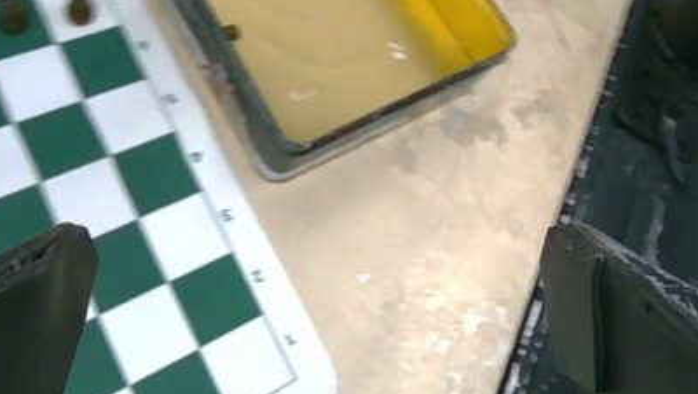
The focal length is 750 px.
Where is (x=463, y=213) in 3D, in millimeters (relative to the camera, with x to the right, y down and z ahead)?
(71, 9, 464)

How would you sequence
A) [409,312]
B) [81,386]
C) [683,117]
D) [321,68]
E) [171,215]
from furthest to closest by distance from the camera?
[683,117]
[321,68]
[409,312]
[171,215]
[81,386]

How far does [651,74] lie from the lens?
21.29 inches

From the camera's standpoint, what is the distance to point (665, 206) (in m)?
0.508

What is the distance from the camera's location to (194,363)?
38.6 centimetres

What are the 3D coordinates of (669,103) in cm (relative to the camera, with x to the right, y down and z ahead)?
(23.3, -6.8, 53.4)

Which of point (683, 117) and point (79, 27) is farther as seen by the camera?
point (683, 117)

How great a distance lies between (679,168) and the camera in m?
0.519

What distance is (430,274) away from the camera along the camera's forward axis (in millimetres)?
444

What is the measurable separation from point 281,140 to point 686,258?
291mm

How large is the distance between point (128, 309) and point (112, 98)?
115 millimetres

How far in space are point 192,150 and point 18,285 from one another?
30.6 centimetres

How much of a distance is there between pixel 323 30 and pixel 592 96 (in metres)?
0.203

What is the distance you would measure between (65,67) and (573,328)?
34.8cm

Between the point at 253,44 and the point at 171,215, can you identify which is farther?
the point at 253,44

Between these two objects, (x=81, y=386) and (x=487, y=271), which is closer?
(x=81, y=386)

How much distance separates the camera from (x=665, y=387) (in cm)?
9.9

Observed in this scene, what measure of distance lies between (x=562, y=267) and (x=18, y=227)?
0.307 m

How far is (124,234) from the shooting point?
0.393m

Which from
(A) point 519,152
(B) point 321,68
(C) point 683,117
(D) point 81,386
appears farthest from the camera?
(C) point 683,117

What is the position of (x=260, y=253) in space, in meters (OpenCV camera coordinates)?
(-0.047, 0.030, 0.413)

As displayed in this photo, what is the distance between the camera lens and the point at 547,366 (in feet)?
1.462

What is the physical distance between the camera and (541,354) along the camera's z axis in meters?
0.447
